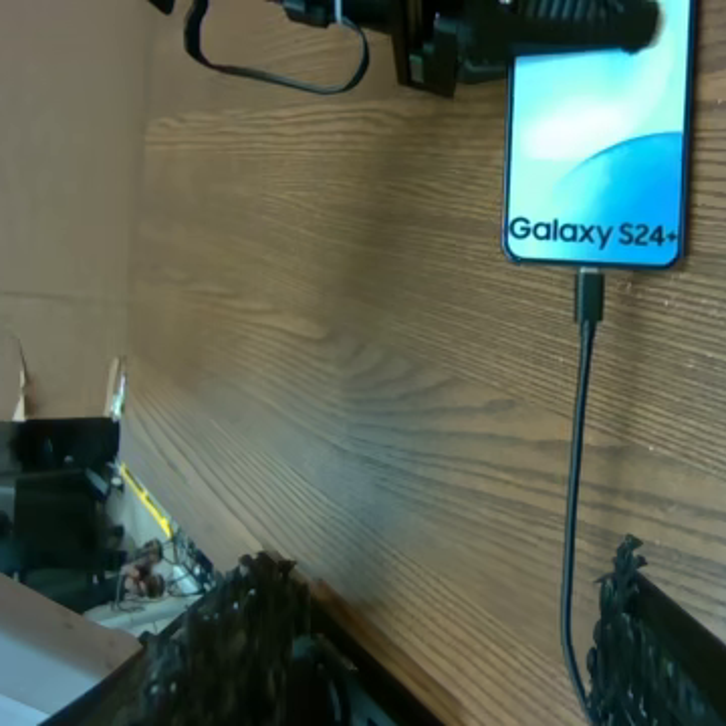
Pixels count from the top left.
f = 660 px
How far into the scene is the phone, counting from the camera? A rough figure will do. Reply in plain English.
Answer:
The camera is 28 cm from the phone.
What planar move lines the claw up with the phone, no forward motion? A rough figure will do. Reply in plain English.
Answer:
6 cm to the right and 4 cm up.
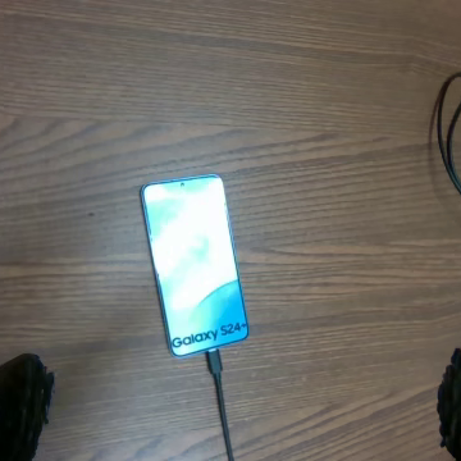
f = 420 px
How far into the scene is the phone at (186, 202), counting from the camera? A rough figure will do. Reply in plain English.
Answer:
The camera is 38 cm from the phone.
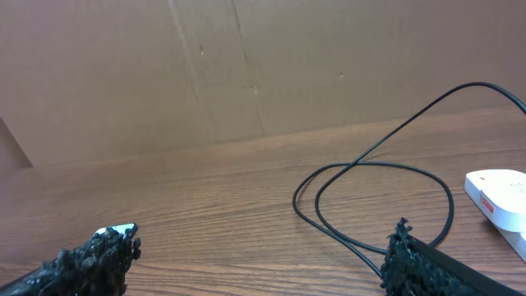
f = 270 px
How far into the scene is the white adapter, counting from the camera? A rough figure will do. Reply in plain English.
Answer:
The camera is 25 cm from the white adapter.
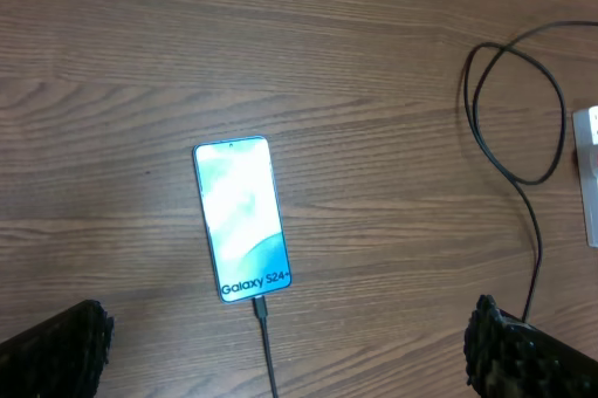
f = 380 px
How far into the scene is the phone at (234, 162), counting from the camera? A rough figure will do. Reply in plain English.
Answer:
The camera is 38 cm from the phone.
